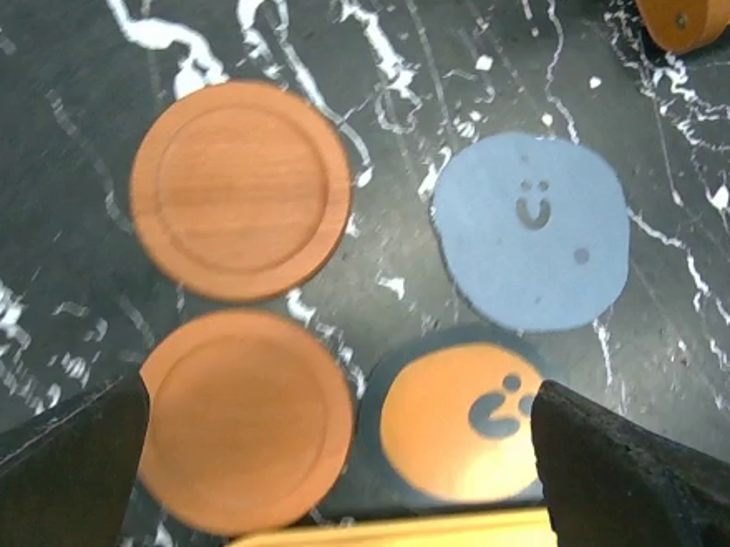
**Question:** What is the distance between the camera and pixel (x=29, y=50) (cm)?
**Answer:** about 26.9 centimeters

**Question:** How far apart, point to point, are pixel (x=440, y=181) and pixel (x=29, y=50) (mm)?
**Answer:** about 179 millimeters

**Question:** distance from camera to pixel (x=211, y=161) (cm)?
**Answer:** about 26.5 centimeters

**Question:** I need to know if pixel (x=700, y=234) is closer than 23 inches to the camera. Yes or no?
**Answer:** yes

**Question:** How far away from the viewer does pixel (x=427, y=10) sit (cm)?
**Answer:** about 28.4 centimeters

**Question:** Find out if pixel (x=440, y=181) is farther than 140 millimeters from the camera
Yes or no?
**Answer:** yes

